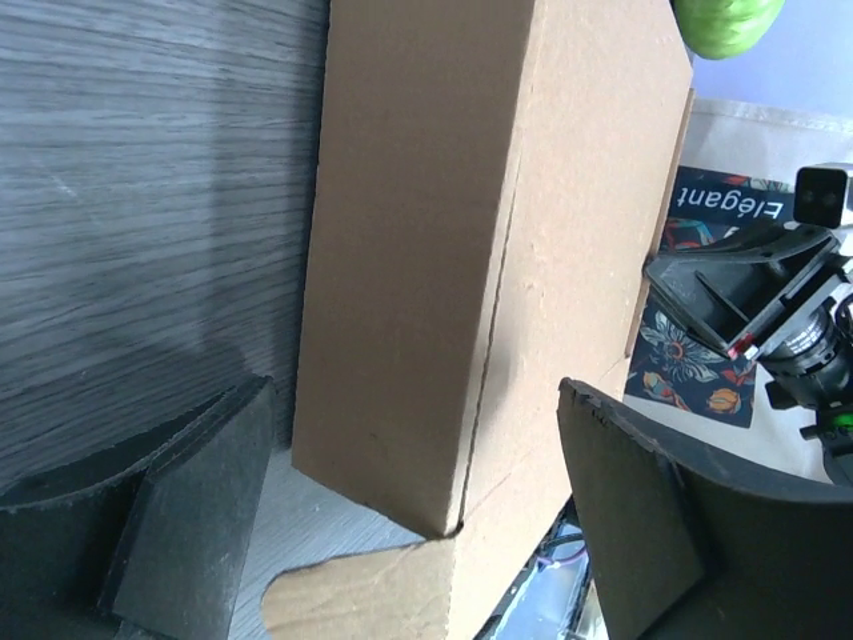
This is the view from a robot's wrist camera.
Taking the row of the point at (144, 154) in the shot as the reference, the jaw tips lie below it.
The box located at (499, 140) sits 70 mm from the gripper's fingertips.
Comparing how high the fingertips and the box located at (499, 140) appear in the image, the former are lower.
